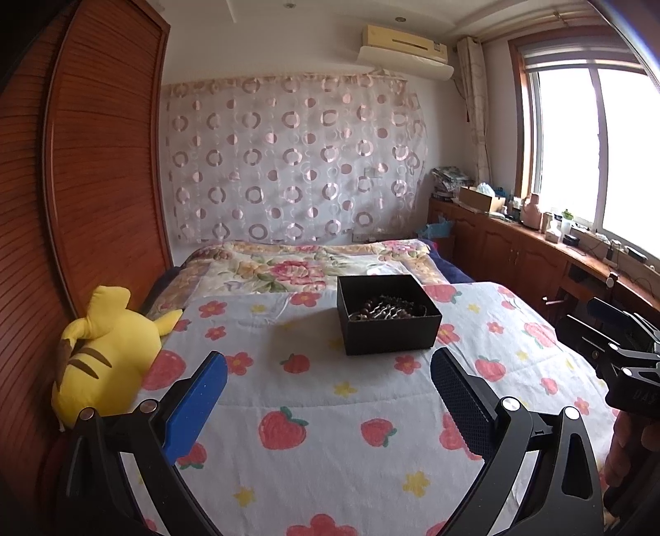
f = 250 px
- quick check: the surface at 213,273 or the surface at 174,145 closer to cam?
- The surface at 213,273.
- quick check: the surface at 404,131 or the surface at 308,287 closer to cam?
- The surface at 308,287.
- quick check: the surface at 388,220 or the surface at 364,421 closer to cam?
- The surface at 364,421.
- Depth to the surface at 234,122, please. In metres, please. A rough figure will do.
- About 1.7 metres.
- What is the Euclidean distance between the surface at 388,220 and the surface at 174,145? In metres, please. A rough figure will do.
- About 2.0 metres.
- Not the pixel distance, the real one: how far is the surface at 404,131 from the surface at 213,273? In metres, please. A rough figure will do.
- About 1.9 metres.
